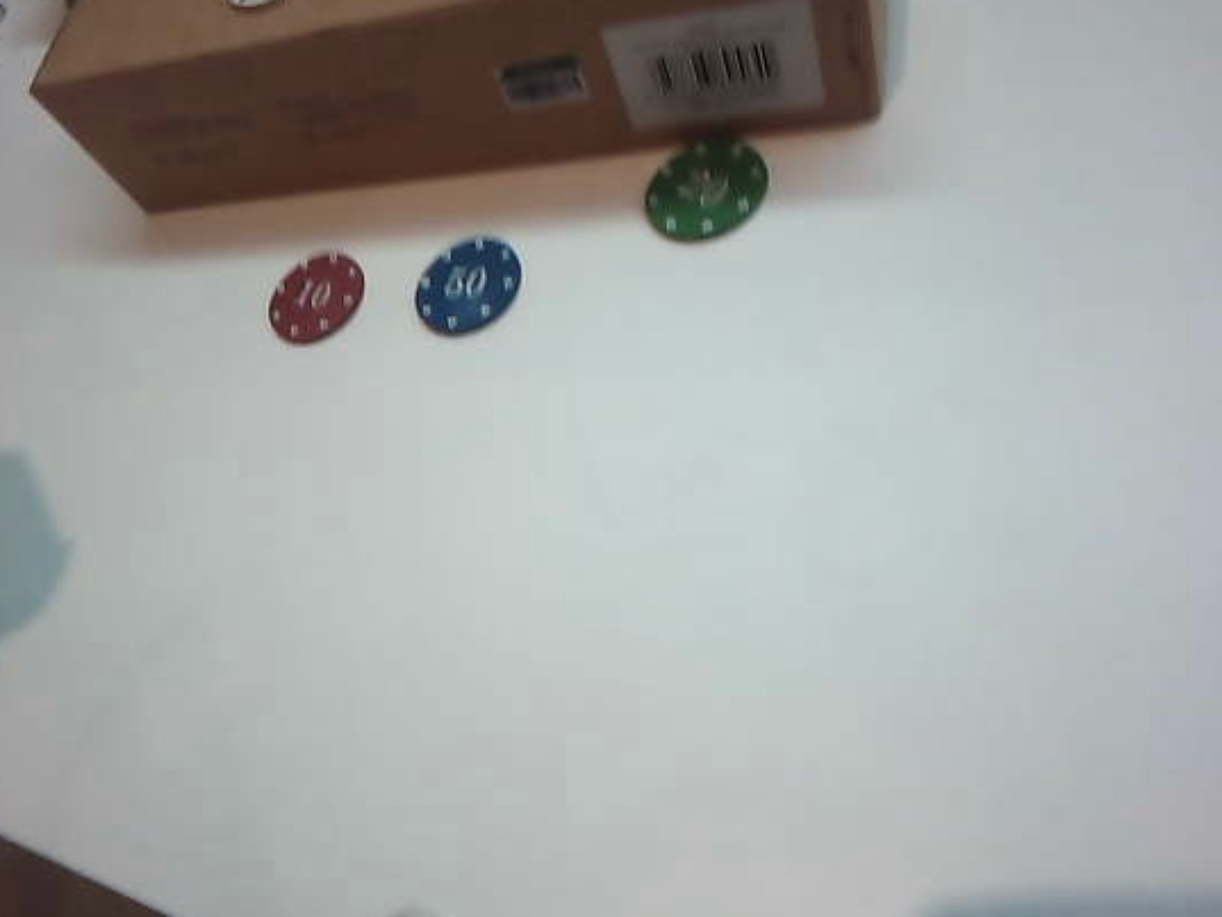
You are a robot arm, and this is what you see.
Between the green chip at (708,189) and the red chip at (319,294), which would max() with key set to pixel x return, the red chip at (319,294) or the green chip at (708,189)?

the green chip

To push the red chip at (319,294) closer to the green chip at (708,189), which way in the camera image should the gripper shove it, left or right?

right

